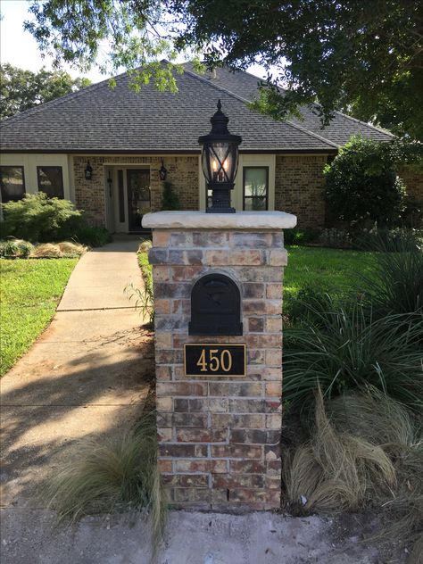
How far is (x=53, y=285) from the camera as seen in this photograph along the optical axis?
8875 mm

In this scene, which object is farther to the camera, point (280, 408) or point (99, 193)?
point (99, 193)

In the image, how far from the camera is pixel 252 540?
2508mm

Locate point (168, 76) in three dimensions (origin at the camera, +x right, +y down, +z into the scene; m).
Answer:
(-0.72, -3.41, 8.09)

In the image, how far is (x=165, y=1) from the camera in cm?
559

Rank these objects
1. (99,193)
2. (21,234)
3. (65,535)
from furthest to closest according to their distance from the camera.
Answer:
(99,193) > (21,234) > (65,535)

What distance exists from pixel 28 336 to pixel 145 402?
2538mm

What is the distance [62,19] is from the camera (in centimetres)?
656

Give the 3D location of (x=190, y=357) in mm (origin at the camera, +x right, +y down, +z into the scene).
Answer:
(-111, 399, 2582)

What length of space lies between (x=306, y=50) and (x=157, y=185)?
39.3 ft

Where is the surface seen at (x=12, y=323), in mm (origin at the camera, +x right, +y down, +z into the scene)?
(-2680, 560, 6590)

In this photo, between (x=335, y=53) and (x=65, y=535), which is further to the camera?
(x=335, y=53)

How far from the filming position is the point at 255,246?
2.50m

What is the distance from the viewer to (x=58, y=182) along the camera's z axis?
51.3 ft

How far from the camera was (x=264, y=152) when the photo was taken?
15094 millimetres

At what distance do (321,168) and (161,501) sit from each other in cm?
1431

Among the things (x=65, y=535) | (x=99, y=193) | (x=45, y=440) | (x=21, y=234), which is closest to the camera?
(x=65, y=535)

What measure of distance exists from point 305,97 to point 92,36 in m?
3.74

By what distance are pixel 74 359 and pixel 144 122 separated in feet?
42.0

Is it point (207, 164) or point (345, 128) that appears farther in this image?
point (345, 128)

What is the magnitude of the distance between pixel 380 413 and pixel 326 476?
591 mm

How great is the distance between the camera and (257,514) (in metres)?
2.68

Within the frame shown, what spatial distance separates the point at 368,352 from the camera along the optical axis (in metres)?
3.53
